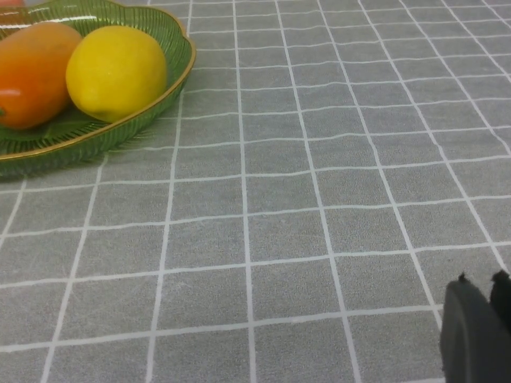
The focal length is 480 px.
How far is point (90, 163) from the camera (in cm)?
33.8
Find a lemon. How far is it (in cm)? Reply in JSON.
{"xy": [116, 72], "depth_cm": 33.8}
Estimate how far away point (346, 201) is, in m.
0.312
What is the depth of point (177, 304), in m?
0.254
